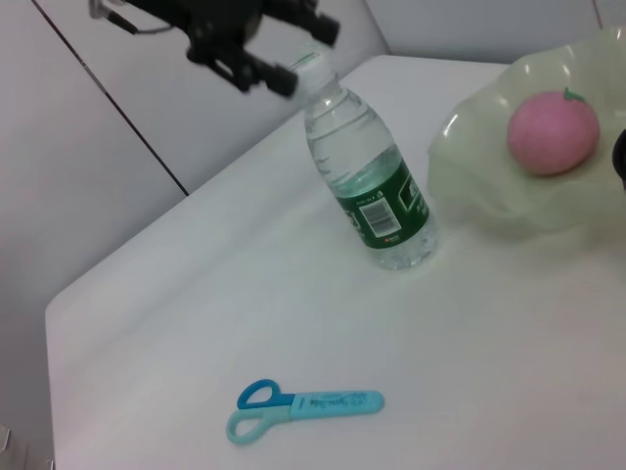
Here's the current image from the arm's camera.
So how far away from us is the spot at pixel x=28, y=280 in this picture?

Estimated at 0.798 metres.

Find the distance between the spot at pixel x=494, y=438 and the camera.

It's roughly 0.324 metres from the lens.

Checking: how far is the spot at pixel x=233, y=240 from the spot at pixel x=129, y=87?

Best guess: 0.286 metres.

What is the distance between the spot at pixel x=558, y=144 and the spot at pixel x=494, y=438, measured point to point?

Around 0.222 metres.

